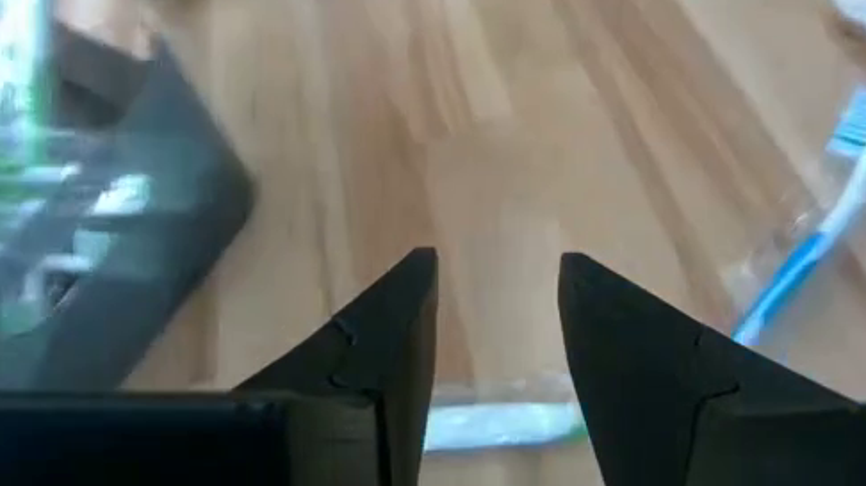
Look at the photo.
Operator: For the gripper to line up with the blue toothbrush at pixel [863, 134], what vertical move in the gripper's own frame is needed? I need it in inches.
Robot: up: 0.2 in
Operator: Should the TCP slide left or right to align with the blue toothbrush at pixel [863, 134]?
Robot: right
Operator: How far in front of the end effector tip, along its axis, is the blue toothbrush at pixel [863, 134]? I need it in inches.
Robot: 3.8 in
